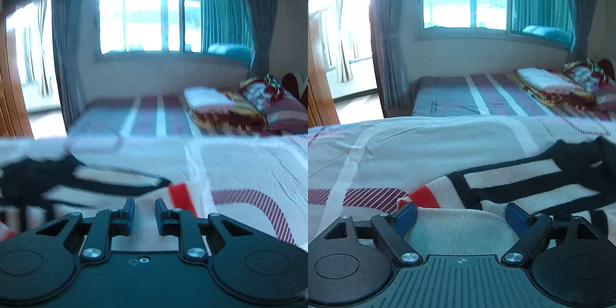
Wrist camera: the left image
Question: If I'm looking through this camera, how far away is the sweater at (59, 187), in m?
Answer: 0.210m

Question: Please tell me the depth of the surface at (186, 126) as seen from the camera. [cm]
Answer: 106.0cm

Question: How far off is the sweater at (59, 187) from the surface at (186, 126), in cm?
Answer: 93.3cm

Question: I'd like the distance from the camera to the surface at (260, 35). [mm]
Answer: 1233mm

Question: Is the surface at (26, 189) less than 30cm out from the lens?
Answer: yes

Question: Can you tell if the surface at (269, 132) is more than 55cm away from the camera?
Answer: yes

